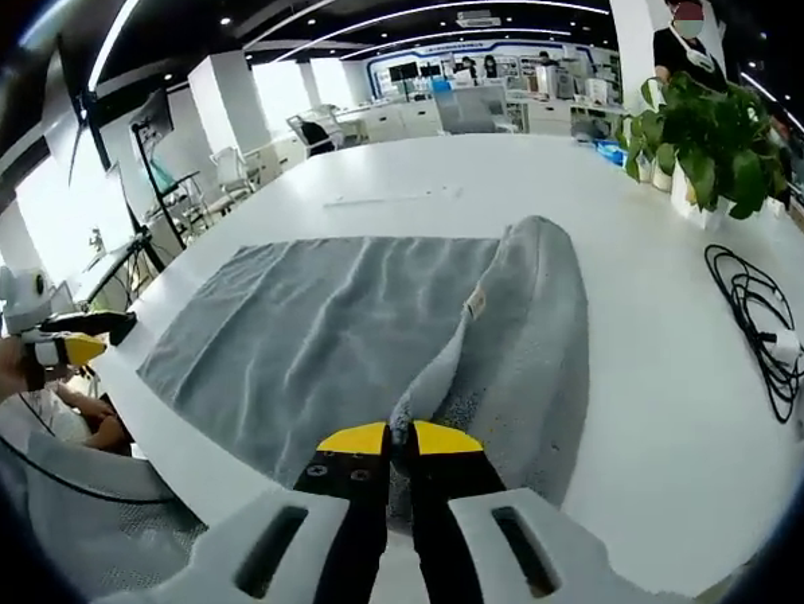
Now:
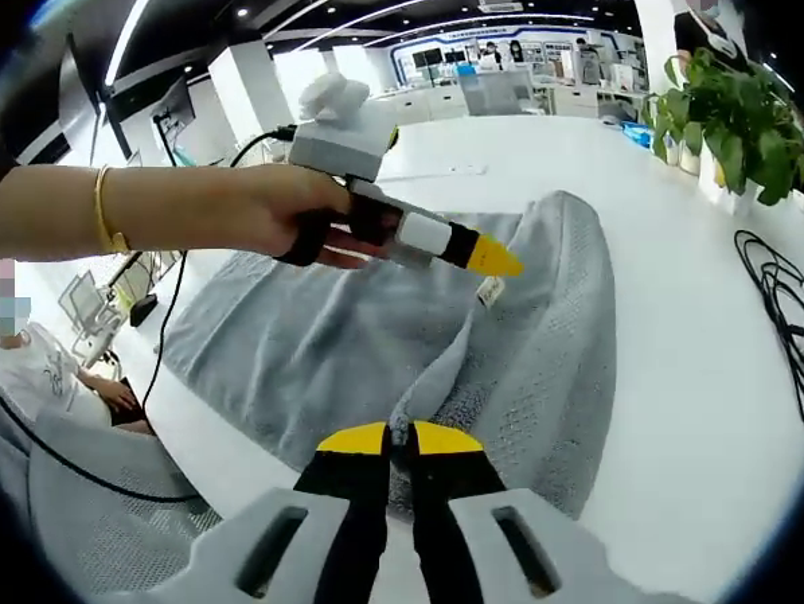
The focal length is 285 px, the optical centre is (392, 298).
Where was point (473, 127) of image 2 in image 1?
[448, 145]
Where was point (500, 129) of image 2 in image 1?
[475, 149]
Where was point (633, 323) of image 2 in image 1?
[604, 341]
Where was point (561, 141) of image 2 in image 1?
[534, 161]
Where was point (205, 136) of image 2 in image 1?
[181, 147]
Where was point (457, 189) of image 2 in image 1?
[434, 212]
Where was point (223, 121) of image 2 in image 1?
[200, 132]
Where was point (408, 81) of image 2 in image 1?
[382, 95]
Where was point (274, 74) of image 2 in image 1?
[252, 85]
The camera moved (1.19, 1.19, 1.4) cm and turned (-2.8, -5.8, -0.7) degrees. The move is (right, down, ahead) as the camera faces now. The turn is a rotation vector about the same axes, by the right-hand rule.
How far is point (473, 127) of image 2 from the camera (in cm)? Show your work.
In image 1: (448, 145)
Lens distortion: too large to triangulate
Depth by eye: about 72.5 cm
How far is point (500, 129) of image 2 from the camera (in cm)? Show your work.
In image 1: (475, 149)
Lens distortion: too large to triangulate
Depth by eye: about 64.9 cm
